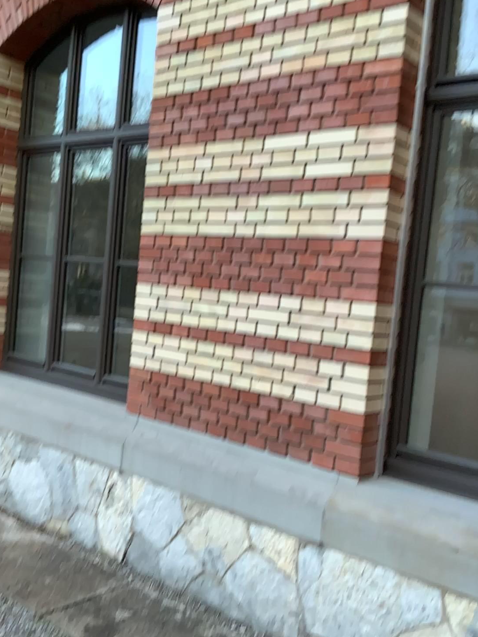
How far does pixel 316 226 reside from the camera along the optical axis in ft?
10.7

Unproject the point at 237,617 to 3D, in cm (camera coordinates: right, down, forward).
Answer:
(-1, 143, 331)

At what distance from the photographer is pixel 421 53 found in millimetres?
3047

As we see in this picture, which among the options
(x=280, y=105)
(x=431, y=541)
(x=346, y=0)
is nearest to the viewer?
(x=431, y=541)

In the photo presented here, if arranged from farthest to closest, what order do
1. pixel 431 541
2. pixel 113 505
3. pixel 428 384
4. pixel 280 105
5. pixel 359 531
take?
pixel 113 505 > pixel 428 384 > pixel 280 105 > pixel 359 531 > pixel 431 541

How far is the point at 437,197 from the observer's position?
3.37 m

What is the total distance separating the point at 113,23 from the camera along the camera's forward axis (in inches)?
182

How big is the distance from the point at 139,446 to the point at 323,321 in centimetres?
137

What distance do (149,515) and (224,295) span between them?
1284mm

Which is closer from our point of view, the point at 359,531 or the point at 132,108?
the point at 359,531

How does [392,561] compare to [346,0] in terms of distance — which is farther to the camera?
[346,0]

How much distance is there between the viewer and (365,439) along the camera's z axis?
3.13 metres

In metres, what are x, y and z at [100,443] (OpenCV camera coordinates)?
(-0.84, 0.76, 4.17)

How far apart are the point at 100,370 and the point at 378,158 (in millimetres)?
2601

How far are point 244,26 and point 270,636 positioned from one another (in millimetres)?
2959

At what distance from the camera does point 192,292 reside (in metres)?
3.75

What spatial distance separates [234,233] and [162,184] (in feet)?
2.04

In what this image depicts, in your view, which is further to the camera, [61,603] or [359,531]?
[61,603]

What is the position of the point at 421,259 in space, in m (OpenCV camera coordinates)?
(0.89, -0.29, 3.43)

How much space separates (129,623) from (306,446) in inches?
46.3

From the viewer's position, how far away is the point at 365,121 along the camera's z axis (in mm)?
3104

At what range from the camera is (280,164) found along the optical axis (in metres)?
3.40

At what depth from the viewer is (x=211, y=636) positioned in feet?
10.1
